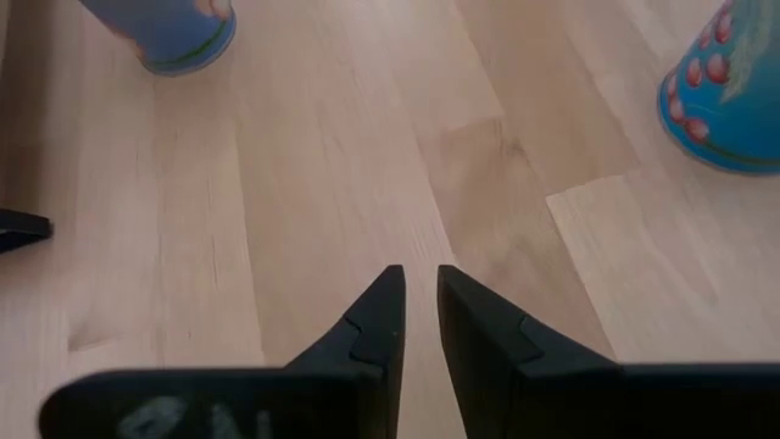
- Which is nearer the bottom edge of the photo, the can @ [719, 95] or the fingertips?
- The fingertips are nearer the bottom of the photo than the can @ [719, 95].
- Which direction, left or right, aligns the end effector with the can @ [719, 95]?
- Right, I think.
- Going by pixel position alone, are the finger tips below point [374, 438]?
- No.
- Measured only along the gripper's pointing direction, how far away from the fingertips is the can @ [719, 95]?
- 6.4 cm in the pointing direction.
